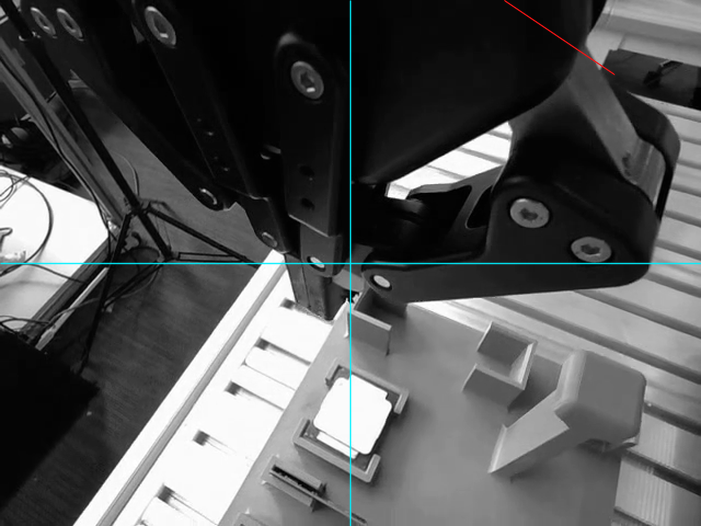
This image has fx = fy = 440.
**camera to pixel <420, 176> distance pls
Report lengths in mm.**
The depth is 440 mm.

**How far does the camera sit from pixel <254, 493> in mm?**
It's roughly 278 mm from the lens.

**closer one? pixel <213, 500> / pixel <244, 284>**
Pixel <213, 500> is nearer.

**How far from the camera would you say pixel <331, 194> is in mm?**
Its depth is about 86 mm.

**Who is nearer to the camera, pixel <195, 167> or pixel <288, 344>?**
Should be pixel <195, 167>.

